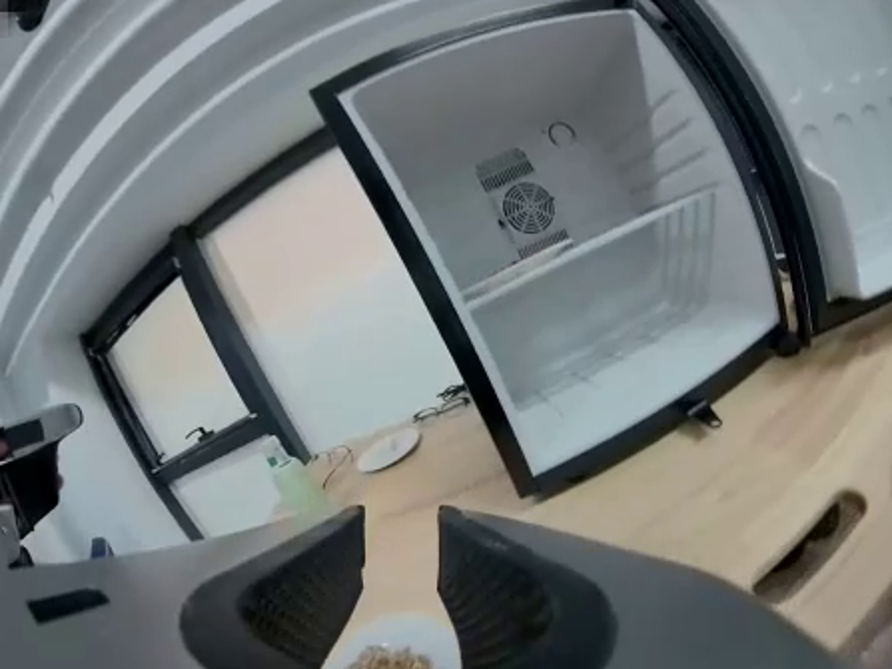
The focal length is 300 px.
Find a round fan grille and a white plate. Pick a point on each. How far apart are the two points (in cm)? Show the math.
Round fan grille: at (527, 204), depth ≈ 41.7 cm
White plate: at (390, 450), depth ≈ 62.1 cm
Gap across the image ≈ 48.5 cm
Depth gap = 62.1 − 41.7 = 20.4 cm
Straight-line distance = √(gap across the image² + depth gap²) = √(48.5² + 20.4²) = 52.6 cm
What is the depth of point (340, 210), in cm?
103.7
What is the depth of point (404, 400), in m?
1.129
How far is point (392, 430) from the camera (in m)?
0.751
